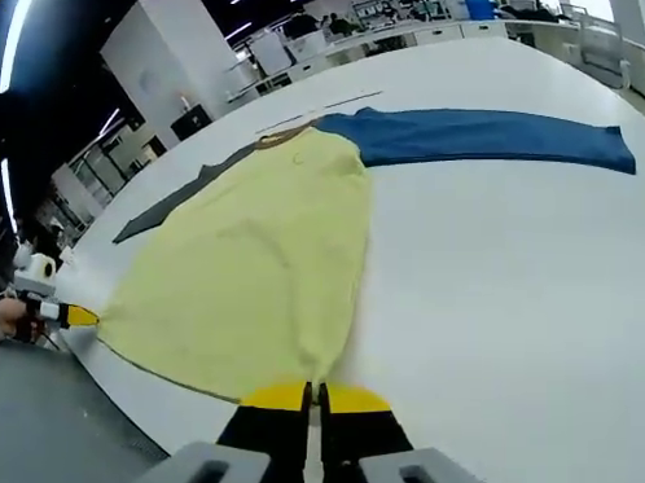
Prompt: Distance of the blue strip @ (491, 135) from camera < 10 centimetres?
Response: No.

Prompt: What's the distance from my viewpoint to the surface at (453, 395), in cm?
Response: 9.8 centimetres.

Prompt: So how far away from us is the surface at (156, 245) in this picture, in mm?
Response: 358 millimetres.

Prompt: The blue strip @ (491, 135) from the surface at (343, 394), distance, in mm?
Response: 263 millimetres.

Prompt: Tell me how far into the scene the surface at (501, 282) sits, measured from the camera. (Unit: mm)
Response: 125 millimetres.

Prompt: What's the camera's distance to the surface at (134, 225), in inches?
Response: 20.9 inches.

